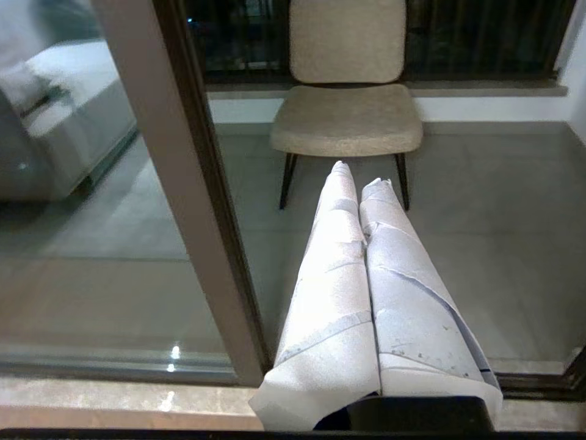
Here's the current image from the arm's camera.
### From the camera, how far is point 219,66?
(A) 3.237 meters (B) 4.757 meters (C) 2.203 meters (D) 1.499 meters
C

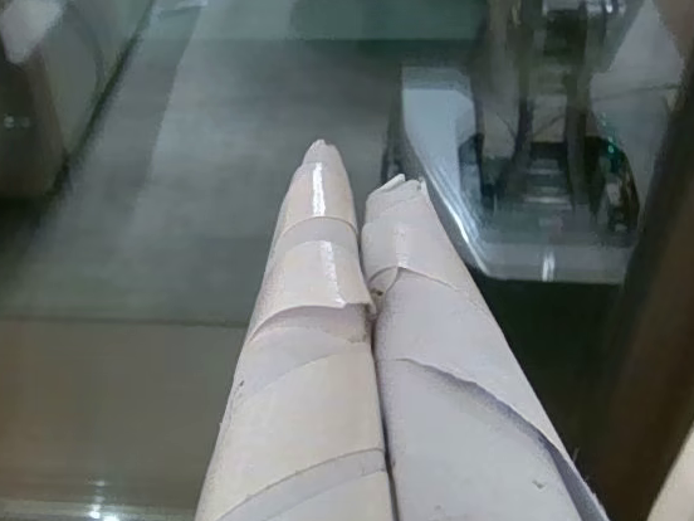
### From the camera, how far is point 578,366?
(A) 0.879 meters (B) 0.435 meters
A

